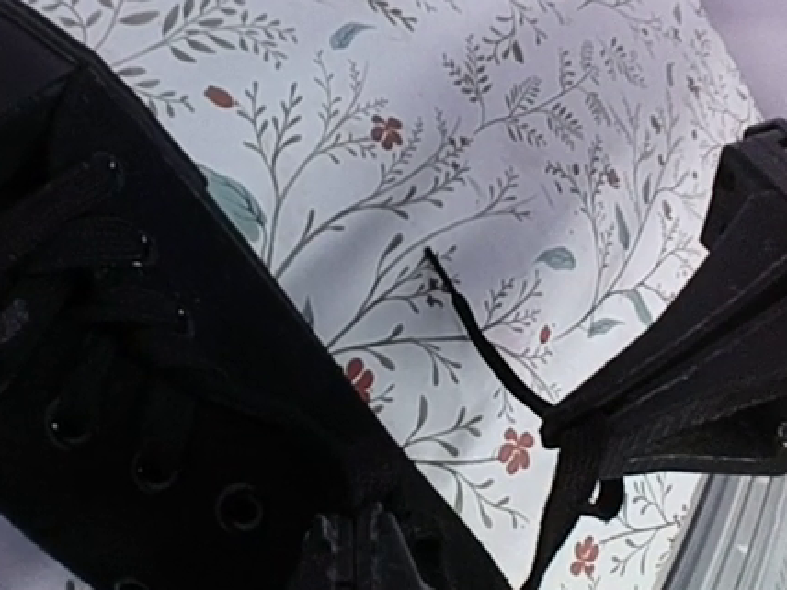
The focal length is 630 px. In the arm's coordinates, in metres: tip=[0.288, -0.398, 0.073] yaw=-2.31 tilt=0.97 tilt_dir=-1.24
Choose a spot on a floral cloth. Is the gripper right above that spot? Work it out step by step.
Floral cloth: pixel (398, 6)
Where the gripper would land: (205, 502)
Gap right in the image ≈ 0.066 m
Gap up in the image ≈ 0.180 m
Image right, in the arm's axes = (cos(yaw), sin(yaw)) = (cos(-2.31), sin(-2.31)) = (-0.674, -0.739)
Image up, in the arm's axes = (-sin(yaw), cos(yaw)) = (0.739, -0.674)
Move = gap right × image right + gap up × image up = 0.066 × (-0.674, -0.739) + 0.180 × (0.739, -0.674) = (0.089, -0.170) m
Target = tip + move = (0.288, -0.398) + (0.089, -0.170) = (0.377, -0.568) m
Length of the move = √(0.089² + (-0.170)²) = 0.192 m
Lined up (within 0.02 m)? 0.192 ≥ 0.02, so no
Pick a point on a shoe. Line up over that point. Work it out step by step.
Shoe: pixel (17, 263)
Where the gripper would land: (205, 502)
Gap right in the image ≈ -0.055 m
Gap up in the image ≈ 0.042 m
Image right, in the arm's axes = (cos(yaw), sin(yaw)) = (cos(-2.31), sin(-2.31)) = (-0.674, -0.739)
Image up, in the arm's axes = (-sin(yaw), cos(yaw)) = (0.739, -0.674)
Move = gap right × image right + gap up × image up = -0.055 × (-0.674, -0.739) + 0.042 × (0.739, -0.674) = (0.068, 0.012) m
Target = tip + move = (0.288, -0.398) + (0.068, 0.012) = (0.356, -0.386) m
Length of the move = √(0.068² + 0.012²) = 0.069 m
Already lined up (within 0.02 m)? 0.069 ≥ 0.02, so no
